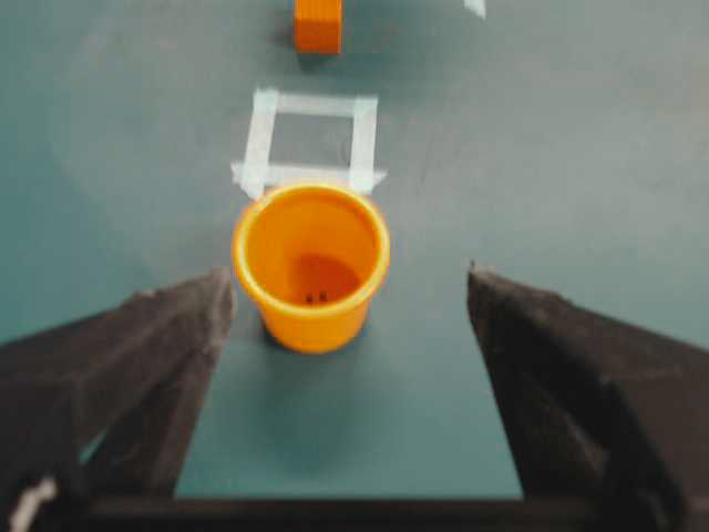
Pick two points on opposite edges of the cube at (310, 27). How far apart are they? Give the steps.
Real span ~ 2.6 cm
Edge pixels: (294, 27), (341, 27)
Span in pixels = 341 - 294 = 47 px
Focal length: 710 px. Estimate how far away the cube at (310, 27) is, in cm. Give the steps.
Depth = focal length * real span / span in pixels = 710 * 2.6 / 47 = 39.3 cm
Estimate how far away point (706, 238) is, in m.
0.34
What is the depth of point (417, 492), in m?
0.27
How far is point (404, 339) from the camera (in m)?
0.31
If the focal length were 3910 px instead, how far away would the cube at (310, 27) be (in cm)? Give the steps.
Depth = focal length * real span / span in pixels = 3910 * 2.6 / 47 = 216.3 cm
